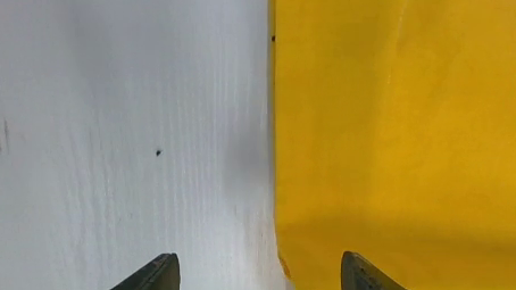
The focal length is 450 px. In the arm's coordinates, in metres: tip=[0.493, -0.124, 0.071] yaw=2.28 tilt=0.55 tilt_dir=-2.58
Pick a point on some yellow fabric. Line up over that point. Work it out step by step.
Yellow fabric: pixel (443, 67)
Going straight down, the gripper lands at: (250, 215)
Gap right in the picture ~ 0.073 m
Gap up in the picture ~ 0.061 m
Picture right, in the arm's axes = (cos(yaw), sin(yaw)) = (cos(2.28), sin(2.28)) = (-0.651, 0.759)
Picture up, in the arm's axes = (-sin(yaw), cos(yaw)) = (-0.759, -0.651)
Move = gap right * picture right + gap up * picture up = 0.073 * (-0.651, 0.759) + 0.061 * (-0.759, -0.651) = (-0.094, 0.016) m
Target = tip + move = (0.493, -0.124) + (-0.094, 0.016) = (0.399, -0.108) m
Length of the move = sqrt((-0.094)**2 + 0.016**2) = 0.095 m
Lined up before moving (within 0.02 m)? 0.095 >= 0.02, so no
